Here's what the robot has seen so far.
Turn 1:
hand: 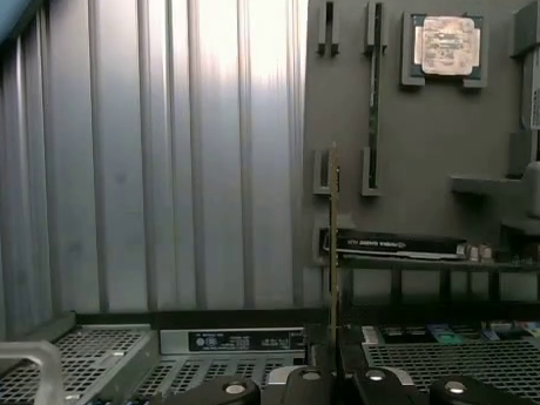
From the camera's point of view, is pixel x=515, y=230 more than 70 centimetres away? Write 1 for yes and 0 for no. 0
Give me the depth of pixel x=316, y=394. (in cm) 9.8 centimetres from the camera.
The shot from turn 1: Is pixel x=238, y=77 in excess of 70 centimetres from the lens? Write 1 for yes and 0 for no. 0
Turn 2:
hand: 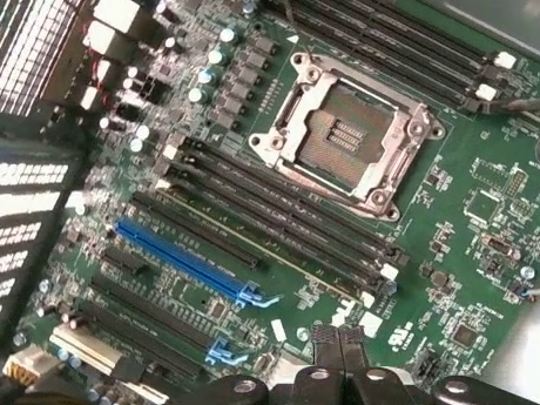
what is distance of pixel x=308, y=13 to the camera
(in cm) 27.7 centimetres, roughly.
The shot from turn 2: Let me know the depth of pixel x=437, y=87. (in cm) 26.5 centimetres, roughly.
